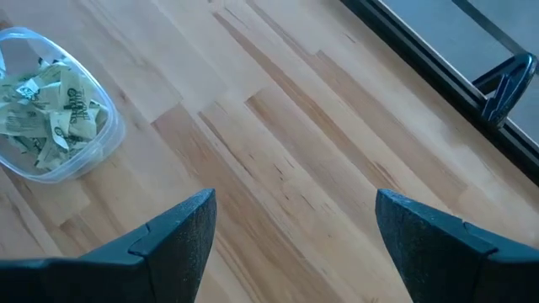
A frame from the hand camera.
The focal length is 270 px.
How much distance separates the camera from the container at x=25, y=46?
29.4 centimeters
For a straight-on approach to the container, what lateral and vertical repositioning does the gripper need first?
Left 28.2 centimeters, up 6.0 centimeters
